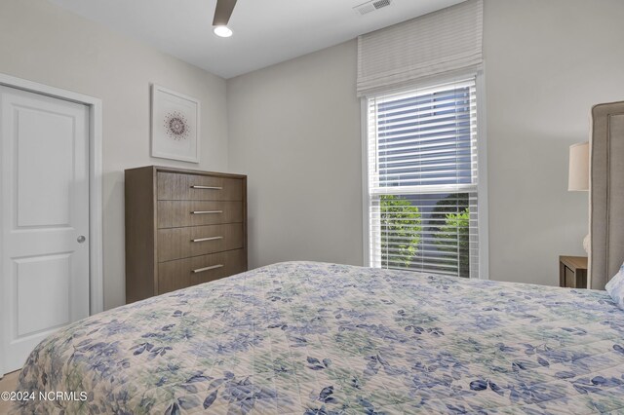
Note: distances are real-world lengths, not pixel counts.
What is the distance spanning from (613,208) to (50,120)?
3573 millimetres

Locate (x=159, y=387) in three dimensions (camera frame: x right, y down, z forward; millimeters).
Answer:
(-322, 380, 682)

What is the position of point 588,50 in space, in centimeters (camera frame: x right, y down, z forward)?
(180, -103, 210)

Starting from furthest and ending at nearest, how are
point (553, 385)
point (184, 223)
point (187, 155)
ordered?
point (187, 155) → point (184, 223) → point (553, 385)

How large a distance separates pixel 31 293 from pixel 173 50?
2408 mm

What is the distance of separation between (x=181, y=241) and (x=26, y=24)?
1.88 meters

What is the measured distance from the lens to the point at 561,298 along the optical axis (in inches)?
49.8

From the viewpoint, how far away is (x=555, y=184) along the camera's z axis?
86.2 inches

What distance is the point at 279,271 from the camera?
1.80m

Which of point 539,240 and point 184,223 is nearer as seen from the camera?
point 539,240

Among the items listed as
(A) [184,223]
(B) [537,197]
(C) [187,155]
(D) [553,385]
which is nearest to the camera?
(D) [553,385]

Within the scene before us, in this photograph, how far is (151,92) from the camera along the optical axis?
3.07 m

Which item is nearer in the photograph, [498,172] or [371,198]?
[498,172]

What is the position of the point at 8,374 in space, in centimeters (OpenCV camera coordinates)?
(-207, 114, 220)

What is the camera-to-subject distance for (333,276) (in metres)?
1.70

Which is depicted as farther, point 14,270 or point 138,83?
point 138,83

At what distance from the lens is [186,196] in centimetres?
283

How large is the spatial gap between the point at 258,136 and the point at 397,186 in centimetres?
168

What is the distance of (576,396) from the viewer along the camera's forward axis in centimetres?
62

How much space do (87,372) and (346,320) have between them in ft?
2.36

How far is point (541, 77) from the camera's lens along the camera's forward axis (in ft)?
7.34

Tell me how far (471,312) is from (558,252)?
155 cm

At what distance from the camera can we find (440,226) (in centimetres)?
263
